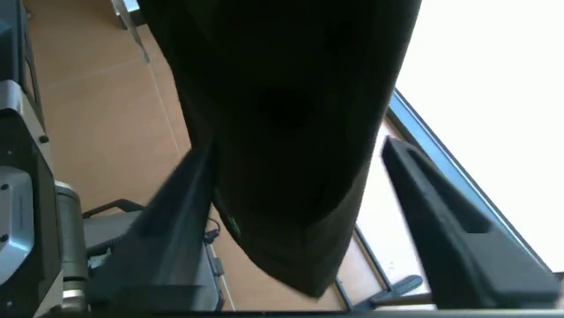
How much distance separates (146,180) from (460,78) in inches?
54.22

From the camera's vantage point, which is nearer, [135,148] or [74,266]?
[74,266]

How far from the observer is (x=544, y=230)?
1.054 meters

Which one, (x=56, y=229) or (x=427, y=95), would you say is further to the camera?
(x=427, y=95)

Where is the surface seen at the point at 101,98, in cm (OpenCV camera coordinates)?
(-88.7, -30.2, 140.1)

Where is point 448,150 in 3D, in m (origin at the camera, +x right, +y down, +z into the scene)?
(0.764, -0.040, 1.283)

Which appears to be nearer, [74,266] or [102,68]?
[74,266]

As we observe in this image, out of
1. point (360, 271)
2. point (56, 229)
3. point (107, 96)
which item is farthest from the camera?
point (107, 96)

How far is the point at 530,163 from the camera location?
1047 millimetres

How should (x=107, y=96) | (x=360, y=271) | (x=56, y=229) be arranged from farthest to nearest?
(x=107, y=96)
(x=360, y=271)
(x=56, y=229)

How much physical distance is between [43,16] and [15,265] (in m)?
2.019

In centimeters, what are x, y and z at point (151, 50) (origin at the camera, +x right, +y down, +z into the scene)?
(-70.7, -59.4, 154.7)

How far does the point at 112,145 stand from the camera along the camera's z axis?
1.279 m

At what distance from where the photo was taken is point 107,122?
4.389 ft

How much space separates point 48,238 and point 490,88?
1.352 meters

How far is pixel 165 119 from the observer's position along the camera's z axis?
52.89 inches

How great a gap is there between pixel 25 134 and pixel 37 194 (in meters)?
0.088

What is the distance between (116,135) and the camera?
1.305 metres

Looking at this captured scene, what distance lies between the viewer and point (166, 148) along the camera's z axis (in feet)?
4.176

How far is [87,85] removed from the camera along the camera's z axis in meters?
1.437

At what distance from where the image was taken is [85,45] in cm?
156.4

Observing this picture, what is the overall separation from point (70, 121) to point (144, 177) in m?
0.505

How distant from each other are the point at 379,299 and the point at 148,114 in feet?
4.124
